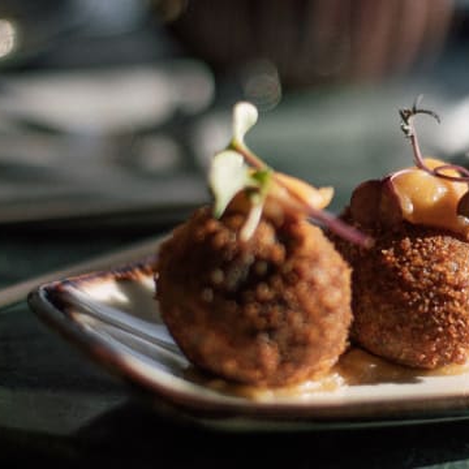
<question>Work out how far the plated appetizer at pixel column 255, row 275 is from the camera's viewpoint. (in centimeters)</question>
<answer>about 34.0 cm</answer>
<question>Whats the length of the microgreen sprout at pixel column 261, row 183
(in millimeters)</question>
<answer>about 37 mm</answer>
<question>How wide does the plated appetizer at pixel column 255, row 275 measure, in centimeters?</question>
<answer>about 4.2 cm</answer>
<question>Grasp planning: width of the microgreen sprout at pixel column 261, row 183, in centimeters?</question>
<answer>about 1.5 cm</answer>
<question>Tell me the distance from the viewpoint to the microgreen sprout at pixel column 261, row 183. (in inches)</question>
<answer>about 13.1 in</answer>
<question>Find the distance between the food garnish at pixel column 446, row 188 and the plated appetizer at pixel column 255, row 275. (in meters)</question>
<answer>about 0.055 m</answer>
